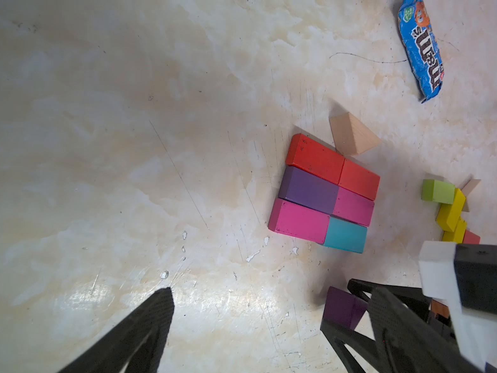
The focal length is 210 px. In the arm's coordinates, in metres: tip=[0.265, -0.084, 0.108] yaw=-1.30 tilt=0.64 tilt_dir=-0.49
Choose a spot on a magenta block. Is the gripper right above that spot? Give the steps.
Magenta block: at (294, 220)
Going straight down, the gripper lands at: (217, 243)
Gap right in the image: about 0.069 m
Gap up in the image: about 0.015 m
Image right, in the arm's axes = (cos(yaw), sin(yaw)) = (cos(-1.30), sin(-1.30)) = (0.267, -0.964)
Image up, in the arm's axes = (-sin(yaw), cos(yaw)) = (0.964, 0.267)
Move = gap right * image right + gap up * image up = 0.069 * (0.267, -0.964) + 0.015 * (0.964, 0.267) = (0.033, -0.063) m
New position = tip + move = (0.265, -0.084) + (0.033, -0.063) = (0.298, -0.147) m
Length of the move = sqrt(0.033^2 + (-0.063)^2) = 0.071 m
Lined up (within 0.02 m)? 0.071 >= 0.02, so no
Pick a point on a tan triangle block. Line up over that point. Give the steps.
Tan triangle block: at (355, 139)
Going straight down, the gripper lands at: (217, 243)
Gap right in the image: about 0.130 m
Gap up in the image: about 0.087 m
Image right, in the arm's axes = (cos(yaw), sin(yaw)) = (cos(-1.30), sin(-1.30)) = (0.267, -0.964)
Image up, in the arm's axes = (-sin(yaw), cos(yaw)) = (0.964, 0.267)
Move = gap right * image right + gap up * image up = 0.130 * (0.267, -0.964) + 0.087 * (0.964, 0.267) = (0.119, -0.102) m
New position = tip + move = (0.265, -0.084) + (0.119, -0.102) = (0.384, -0.186) m
Length of the move = sqrt(0.119^2 + (-0.102)^2) = 0.157 m
Lined up to begin with (within 0.02 m)? 0.157 >= 0.02, so no
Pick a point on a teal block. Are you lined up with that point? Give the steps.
Teal block: at (347, 235)
Going straight down, the gripper lands at: (217, 243)
Gap right in the image: about 0.138 m
Gap up in the image: about -0.007 m (as if seen from straight overhead; perspective puts the point's pixel above the landing spot)
Image right, in the arm's axes = (cos(yaw), sin(yaw)) = (cos(-1.30), sin(-1.30)) = (0.267, -0.964)
Image up, in the arm's axes = (-sin(yaw), cos(yaw)) = (0.964, 0.267)
Move = gap right * image right + gap up * image up = 0.138 * (0.267, -0.964) + (-0.007) * (0.964, 0.267) = (0.030, -0.135) m
New position = tip + move = (0.265, -0.084) + (0.030, -0.135) = (0.295, -0.219) m
Length of the move = sqrt(0.030^2 + (-0.135)^2) = 0.138 m
Lined up (within 0.02 m)? 0.138 >= 0.02, so no
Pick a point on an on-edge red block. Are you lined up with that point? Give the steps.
On-edge red block: at (311, 157)
Going straight down, the gripper lands at: (217, 243)
Gap right in the image: about 0.087 m
Gap up in the image: about 0.070 m
Image right, in the arm's axes = (cos(yaw), sin(yaw)) = (cos(-1.30), sin(-1.30)) = (0.267, -0.964)
Image up, in the arm's axes = (-sin(yaw), cos(yaw)) = (0.964, 0.267)
Move = gap right * image right + gap up * image up = 0.087 * (0.267, -0.964) + 0.070 * (0.964, 0.267) = (0.091, -0.065) m
New position = tip + move = (0.265, -0.084) + (0.091, -0.065) = (0.356, -0.149) m
Length of the move = sqrt(0.091^2 + (-0.065)^2) = 0.112 m
Lined up (within 0.02 m)? 0.112 >= 0.02, so no
